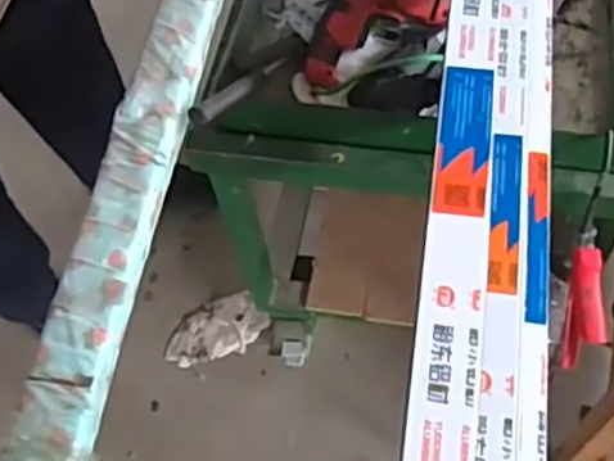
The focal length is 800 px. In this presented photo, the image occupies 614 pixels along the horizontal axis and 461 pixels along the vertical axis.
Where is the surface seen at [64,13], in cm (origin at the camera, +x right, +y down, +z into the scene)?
(-38.2, -34.7, 128.7)

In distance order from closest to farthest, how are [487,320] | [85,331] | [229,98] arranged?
[487,320] → [85,331] → [229,98]

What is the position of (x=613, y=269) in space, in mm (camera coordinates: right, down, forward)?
(502, 62, 1288)

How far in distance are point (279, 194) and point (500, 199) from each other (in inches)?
35.51

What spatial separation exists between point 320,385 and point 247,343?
16.4 cm

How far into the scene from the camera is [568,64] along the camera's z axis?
100.3cm

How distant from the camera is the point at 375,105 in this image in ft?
3.02

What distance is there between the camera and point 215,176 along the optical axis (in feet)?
3.46

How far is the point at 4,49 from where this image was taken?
4.074 feet

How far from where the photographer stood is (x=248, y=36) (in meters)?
1.06

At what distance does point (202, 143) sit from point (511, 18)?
1.268ft

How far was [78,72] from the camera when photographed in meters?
1.38

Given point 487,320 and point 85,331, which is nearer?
point 487,320

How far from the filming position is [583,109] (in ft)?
3.18

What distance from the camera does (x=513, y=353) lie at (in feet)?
1.96

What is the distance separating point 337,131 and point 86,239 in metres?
0.32

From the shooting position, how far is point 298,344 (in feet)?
4.72

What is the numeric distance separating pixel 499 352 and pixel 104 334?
333 millimetres

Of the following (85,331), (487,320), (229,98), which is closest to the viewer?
(487,320)

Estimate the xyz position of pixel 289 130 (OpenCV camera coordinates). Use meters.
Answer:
(-0.019, -0.118, 0.936)

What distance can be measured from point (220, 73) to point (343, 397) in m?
0.79
